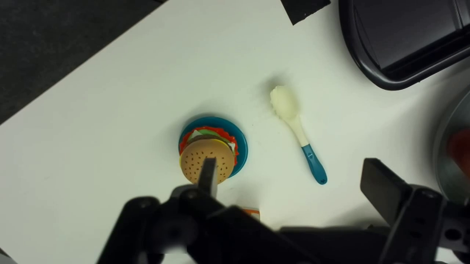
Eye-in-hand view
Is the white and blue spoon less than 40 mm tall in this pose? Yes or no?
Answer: Yes.
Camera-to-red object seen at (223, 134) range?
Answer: The camera is 362 mm from the red object seen at (223, 134).
